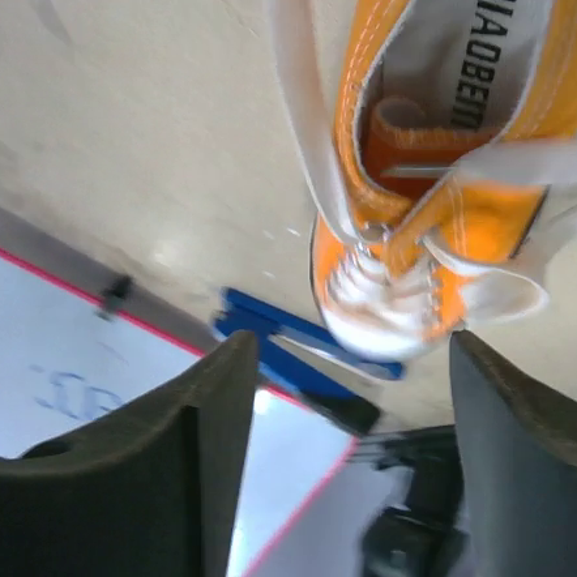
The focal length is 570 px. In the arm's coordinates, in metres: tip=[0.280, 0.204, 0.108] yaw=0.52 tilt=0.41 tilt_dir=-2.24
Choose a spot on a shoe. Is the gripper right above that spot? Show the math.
Shoe: at (484, 39)
Going straight down, the gripper lands at: (463, 95)
Gap right in the picture: about 0.003 m
Gap up in the picture: about 0.026 m
Picture right, in the arm's axes = (cos(yaw), sin(yaw)) = (cos(0.52), sin(0.52)) = (0.868, 0.497)
Picture up, in the arm's axes = (-sin(yaw), cos(yaw)) = (-0.497, 0.868)
Move = gap right * picture right + gap up * picture up = 0.003 * (0.868, 0.497) + 0.026 * (-0.497, 0.868) = (-0.010, 0.024) m
New position = tip + move = (0.280, 0.204) + (-0.010, 0.024) = (0.270, 0.228) m
Distance to move = sqrt((-0.010)^2 + 0.024^2) = 0.026 m
Lined up (within 0.02 m)? 0.026 >= 0.02, so no
